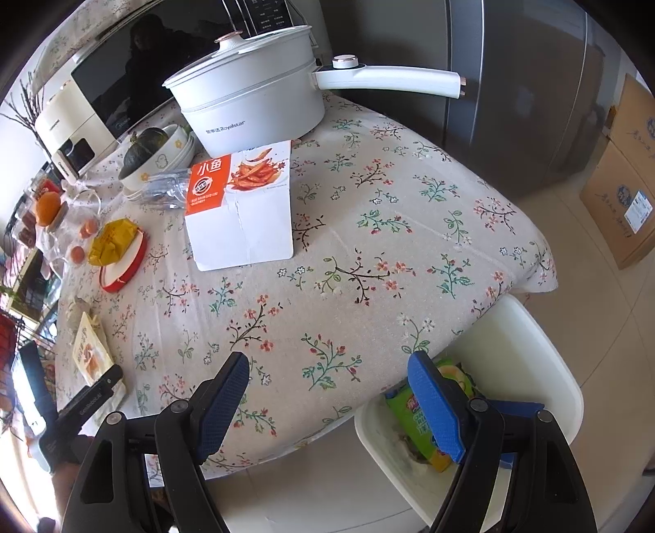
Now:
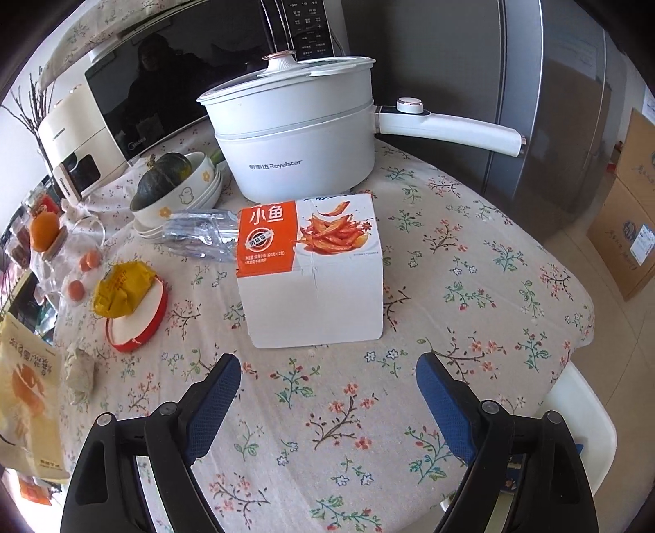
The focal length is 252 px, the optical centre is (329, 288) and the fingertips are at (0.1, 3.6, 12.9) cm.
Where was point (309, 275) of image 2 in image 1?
[233, 208]
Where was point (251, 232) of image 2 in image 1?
[197, 181]
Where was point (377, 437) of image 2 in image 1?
[278, 341]
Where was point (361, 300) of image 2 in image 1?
[272, 224]
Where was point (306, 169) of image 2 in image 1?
[249, 127]
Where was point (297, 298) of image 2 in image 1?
[225, 227]
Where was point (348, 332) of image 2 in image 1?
[266, 253]
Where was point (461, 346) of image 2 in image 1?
[366, 265]
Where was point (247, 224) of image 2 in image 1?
[195, 175]
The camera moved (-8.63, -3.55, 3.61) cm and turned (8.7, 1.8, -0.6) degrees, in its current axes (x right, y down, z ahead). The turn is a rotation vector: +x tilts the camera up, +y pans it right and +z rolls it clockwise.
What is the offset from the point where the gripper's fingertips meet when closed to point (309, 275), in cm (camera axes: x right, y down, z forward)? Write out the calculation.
Match in image 1: (233, 208)
Lens distortion: too large to triangulate
Estimated depth ~ 19.9 cm
Right of the camera = (x - centre x) * depth / focal length = (309 - 329) * 19.9 / 252 = -1.6 cm
Down from the camera = (y - centre y) * depth / focal length = (275 - 288) * 19.9 / 252 = -1.0 cm
From the fingertips = (right, down, depth) - fingertips = (-1.6, -1.0, 19.9) - (0.1, 3.6, 12.9) = (-1.7, -4.6, 7.0) cm
Between the fingers? no
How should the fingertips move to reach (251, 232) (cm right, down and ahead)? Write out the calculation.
Match in image 1: (197, 181)
Lens distortion: too large to triangulate
Estimated depth ~ 21.5 cm
Right of the camera ~ -7.0 cm
Down from the camera ~ -5.0 cm
From the fingertips = (right, down, depth) - fingertips = (-7.0, -5.0, 21.5) - (0.1, 3.6, 12.9) = (-7.1, -8.6, 8.6) cm
Between the fingers? no
